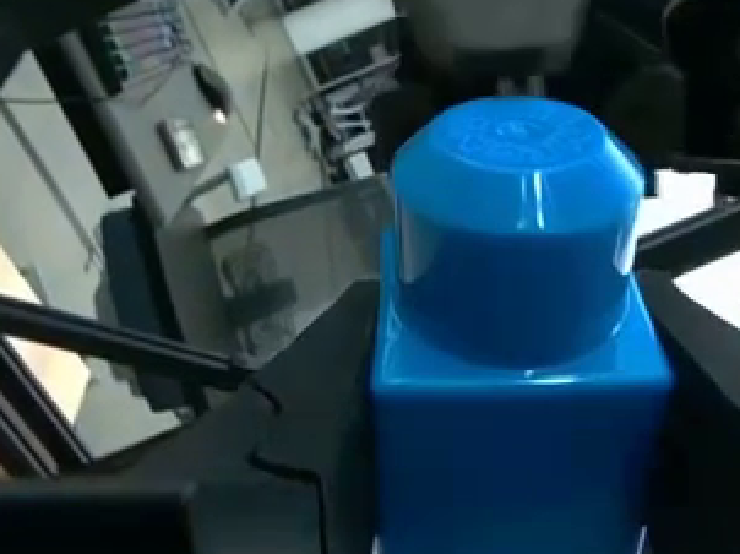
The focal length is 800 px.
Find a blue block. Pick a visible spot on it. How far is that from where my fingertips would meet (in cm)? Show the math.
Where the fingertips would meet: at (494, 310), depth ~ 11.0 cm
Blue block: at (520, 373), depth ~ 7.7 cm
Forward = object depth - fingertip depth = 7.7 - 11.0 = -3.3 cm
Right of the fingertips ~ 0.0 cm
Down from the fingertips ~ 0.1 cm
Straight-line distance = sqrt(forward**2 + right**2 + down**2) = sqrt((-3.3)**2 + 0.0**2 + 0.1**2) = 3.3 cm
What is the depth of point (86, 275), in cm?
273.5
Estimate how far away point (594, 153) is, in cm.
7.8
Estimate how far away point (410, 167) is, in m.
0.081
